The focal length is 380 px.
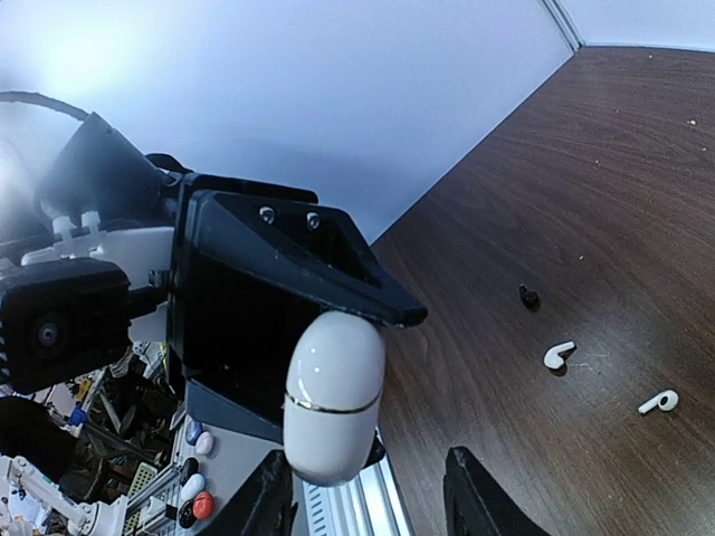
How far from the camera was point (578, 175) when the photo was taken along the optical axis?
41.6cm

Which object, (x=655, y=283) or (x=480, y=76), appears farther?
(x=480, y=76)

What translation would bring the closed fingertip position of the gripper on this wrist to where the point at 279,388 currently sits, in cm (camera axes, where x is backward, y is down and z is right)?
(-4.6, -0.7, -3.4)

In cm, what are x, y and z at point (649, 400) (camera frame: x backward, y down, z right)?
(-21.6, 10.2, 21.6)

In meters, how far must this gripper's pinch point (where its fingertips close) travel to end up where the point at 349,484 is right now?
0.34

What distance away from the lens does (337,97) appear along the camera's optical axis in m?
0.62

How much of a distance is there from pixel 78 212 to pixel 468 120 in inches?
26.85

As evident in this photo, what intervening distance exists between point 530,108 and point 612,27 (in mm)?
256

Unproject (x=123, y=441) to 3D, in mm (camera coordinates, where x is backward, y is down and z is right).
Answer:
(-2552, 1506, -2050)

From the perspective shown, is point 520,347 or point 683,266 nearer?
point 683,266

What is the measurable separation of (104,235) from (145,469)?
117.7 centimetres

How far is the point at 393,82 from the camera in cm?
62.6

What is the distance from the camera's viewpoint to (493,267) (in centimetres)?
43.8

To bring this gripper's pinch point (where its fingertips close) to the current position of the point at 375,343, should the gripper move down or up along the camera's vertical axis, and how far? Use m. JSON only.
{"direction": "up", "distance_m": 0.035}

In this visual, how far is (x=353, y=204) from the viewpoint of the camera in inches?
28.08

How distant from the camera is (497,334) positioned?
372 millimetres

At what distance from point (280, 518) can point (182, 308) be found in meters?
0.09

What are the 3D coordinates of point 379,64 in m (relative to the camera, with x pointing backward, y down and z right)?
(-0.607, -0.357, 0.029)

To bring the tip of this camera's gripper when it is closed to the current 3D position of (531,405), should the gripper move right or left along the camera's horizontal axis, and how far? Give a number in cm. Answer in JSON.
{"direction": "right", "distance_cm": 14.5}

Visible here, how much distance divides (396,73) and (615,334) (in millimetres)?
555

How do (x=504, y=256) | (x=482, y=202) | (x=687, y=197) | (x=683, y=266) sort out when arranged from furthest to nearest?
1. (x=482, y=202)
2. (x=504, y=256)
3. (x=687, y=197)
4. (x=683, y=266)

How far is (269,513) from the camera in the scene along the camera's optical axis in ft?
0.22

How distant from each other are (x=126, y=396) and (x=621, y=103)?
3977mm

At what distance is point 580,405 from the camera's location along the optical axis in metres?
0.26

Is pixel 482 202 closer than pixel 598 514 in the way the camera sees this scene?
No

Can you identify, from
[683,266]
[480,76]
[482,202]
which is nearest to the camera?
[683,266]

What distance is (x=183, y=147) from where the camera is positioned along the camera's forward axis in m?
0.60
